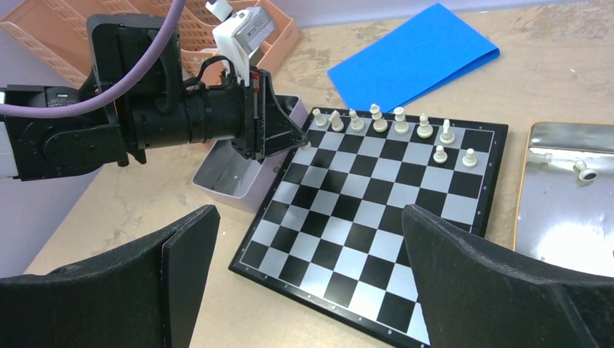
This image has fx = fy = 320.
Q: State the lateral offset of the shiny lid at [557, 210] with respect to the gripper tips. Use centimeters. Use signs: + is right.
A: +25.6
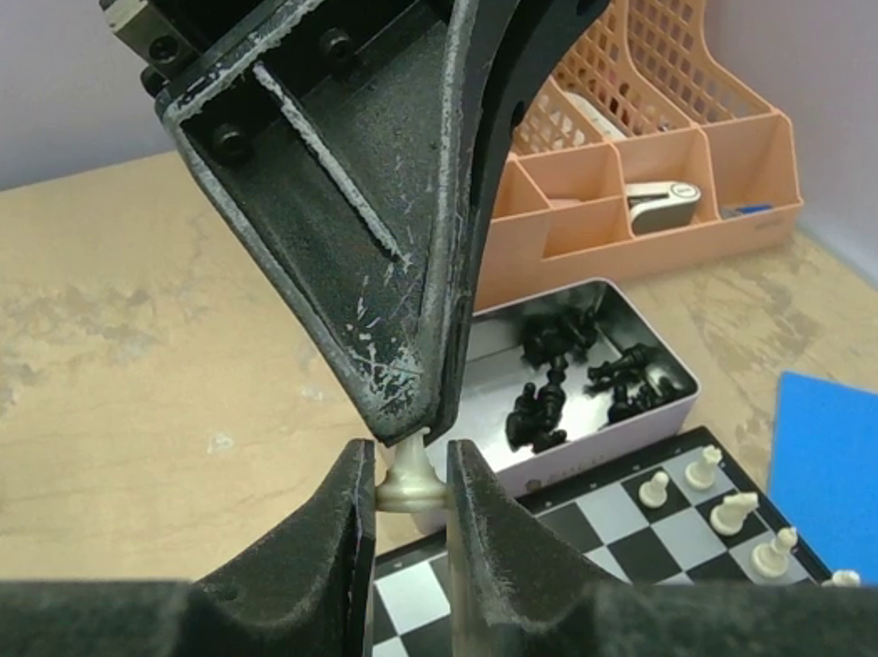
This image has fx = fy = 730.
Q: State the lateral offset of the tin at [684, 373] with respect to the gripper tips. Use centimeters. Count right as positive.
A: +16.9
